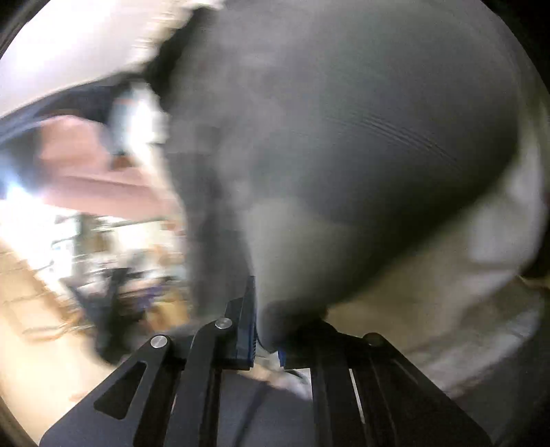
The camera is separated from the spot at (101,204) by 72.4 centimeters.
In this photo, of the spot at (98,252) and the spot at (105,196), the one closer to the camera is the spot at (105,196).
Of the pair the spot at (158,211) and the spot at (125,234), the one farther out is the spot at (125,234).
